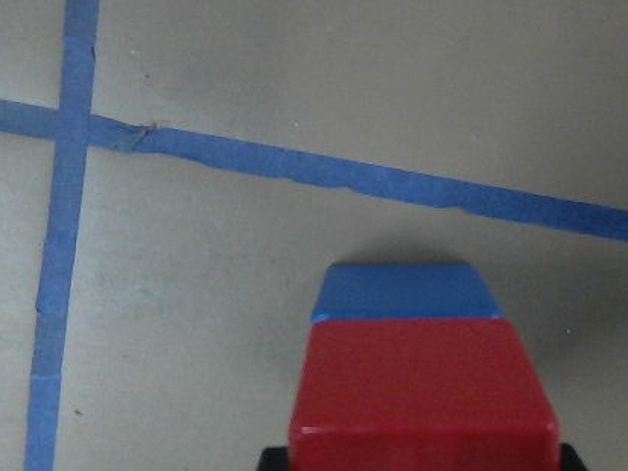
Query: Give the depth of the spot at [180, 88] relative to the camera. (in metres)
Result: 0.219 metres
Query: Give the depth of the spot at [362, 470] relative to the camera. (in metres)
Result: 0.136 metres
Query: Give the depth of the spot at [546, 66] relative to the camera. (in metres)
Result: 0.208 metres
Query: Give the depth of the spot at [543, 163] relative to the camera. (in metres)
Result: 0.214 metres
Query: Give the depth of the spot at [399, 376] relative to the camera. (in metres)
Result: 0.152 metres
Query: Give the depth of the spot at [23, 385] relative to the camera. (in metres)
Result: 0.244 metres
